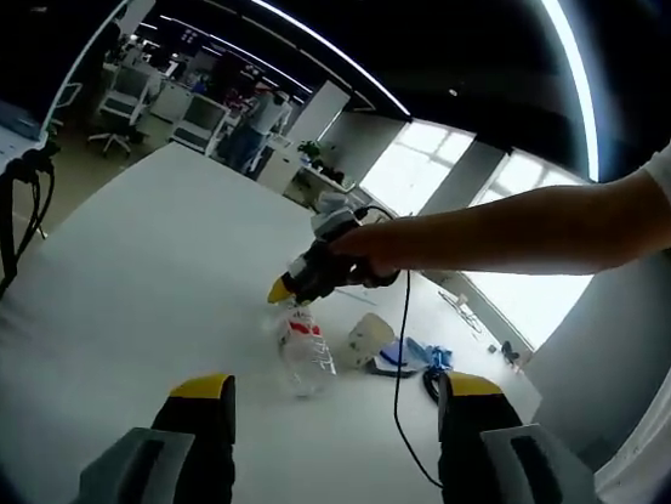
**Length of the straight line joining the spot at (356, 153) and the bottle near (302, 350)? Tell me briefly.**
roughly 18.7 feet

**Say the depth of the spot at (243, 61). Tell me briefly.**
The camera is 7.6 feet from the spot at (243, 61).

**Depth reading at the bottle near (302, 350)? Tell me briefly.**
Around 1.0 feet.

**From where this photo was taken, how far away is the spot at (414, 146)? Tell me briefly.**
Estimated at 13.7 feet.

**What's the depth of the spot at (314, 106) in this frame? Tell me briefly.**
About 17.3 feet from the camera.

